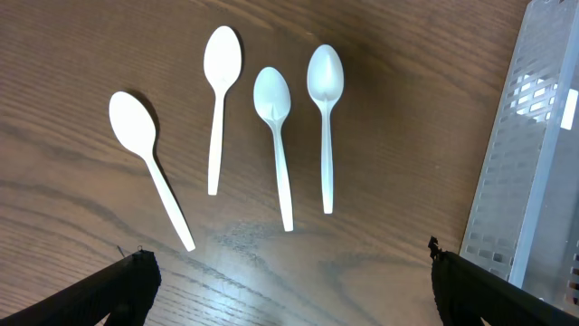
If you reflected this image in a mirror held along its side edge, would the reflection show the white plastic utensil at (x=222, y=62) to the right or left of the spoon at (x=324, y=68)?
right

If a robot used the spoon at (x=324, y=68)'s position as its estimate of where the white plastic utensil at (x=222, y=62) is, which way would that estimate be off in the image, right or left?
right

